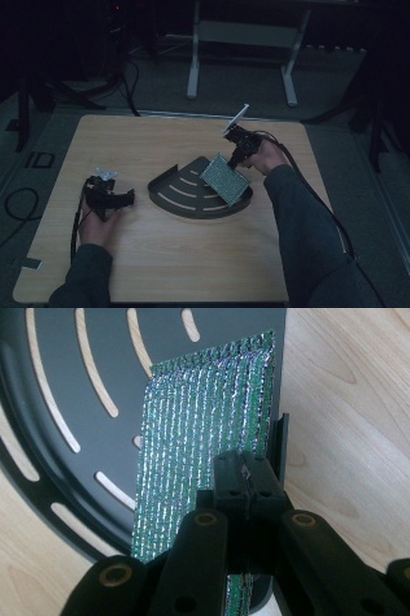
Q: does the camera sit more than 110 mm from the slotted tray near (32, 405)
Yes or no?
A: yes
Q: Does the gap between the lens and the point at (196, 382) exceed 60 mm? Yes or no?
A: yes
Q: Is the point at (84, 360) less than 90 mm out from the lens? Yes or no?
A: no
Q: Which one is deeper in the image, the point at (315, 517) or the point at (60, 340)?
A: point at (60, 340)
